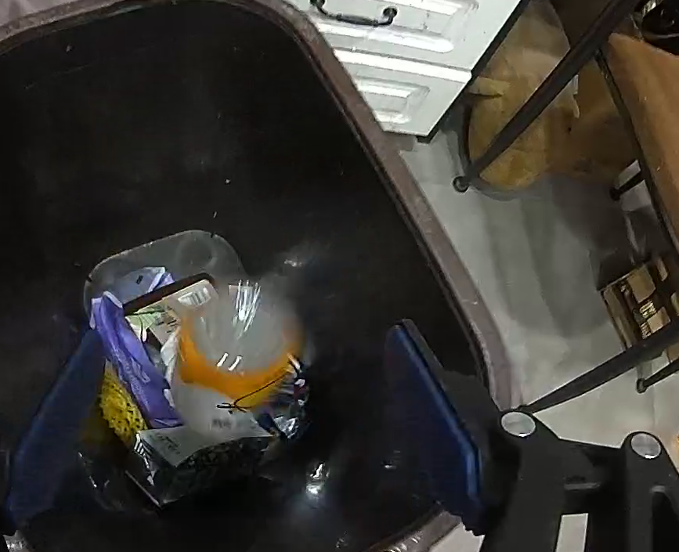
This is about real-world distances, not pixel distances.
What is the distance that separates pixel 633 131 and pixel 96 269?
24.69 inches

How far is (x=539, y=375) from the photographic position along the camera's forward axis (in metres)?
0.829

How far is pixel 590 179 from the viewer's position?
97.6 cm

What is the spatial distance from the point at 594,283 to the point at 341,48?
719 mm

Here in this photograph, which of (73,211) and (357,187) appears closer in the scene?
(357,187)

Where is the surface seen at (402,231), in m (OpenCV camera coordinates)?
(0.029, -0.019, 0.214)

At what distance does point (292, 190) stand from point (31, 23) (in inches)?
7.51

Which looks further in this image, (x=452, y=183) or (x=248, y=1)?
(x=452, y=183)

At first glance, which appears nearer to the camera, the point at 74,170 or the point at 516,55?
the point at 74,170

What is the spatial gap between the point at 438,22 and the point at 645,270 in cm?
68.6

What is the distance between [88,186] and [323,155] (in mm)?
198

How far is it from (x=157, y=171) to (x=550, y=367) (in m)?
0.776

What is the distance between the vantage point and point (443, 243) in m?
0.205

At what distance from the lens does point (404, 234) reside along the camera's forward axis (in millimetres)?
215

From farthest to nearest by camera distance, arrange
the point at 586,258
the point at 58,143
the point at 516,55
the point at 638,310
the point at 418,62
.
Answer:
the point at 586,258
the point at 638,310
the point at 516,55
the point at 418,62
the point at 58,143

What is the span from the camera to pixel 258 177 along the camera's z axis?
0.351m

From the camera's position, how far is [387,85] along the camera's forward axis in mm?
685

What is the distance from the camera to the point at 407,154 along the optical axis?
88.8 cm

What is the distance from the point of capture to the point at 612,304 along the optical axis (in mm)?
904

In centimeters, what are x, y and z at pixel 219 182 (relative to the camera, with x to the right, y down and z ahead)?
(-10.2, -7.9, 39.5)

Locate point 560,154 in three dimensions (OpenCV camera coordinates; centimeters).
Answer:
(42.5, -20.8, 82.1)

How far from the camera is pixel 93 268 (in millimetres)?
431

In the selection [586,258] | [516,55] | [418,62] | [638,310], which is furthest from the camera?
[586,258]
